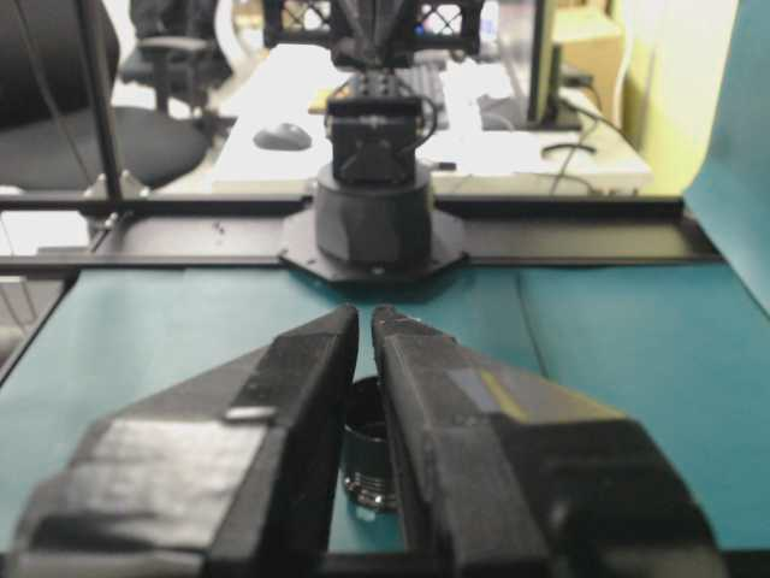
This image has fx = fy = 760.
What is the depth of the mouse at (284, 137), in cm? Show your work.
Actual size ≈ 10.2 cm
Edges: (254, 137), (311, 137)
Apparent size = 311 - 254 = 57 px
Depth = focal length * actual size / apparent size = 760 * 10.2 / 57 = 136.0 cm
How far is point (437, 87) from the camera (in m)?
1.618
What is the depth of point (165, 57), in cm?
235.4
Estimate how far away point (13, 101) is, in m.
2.085
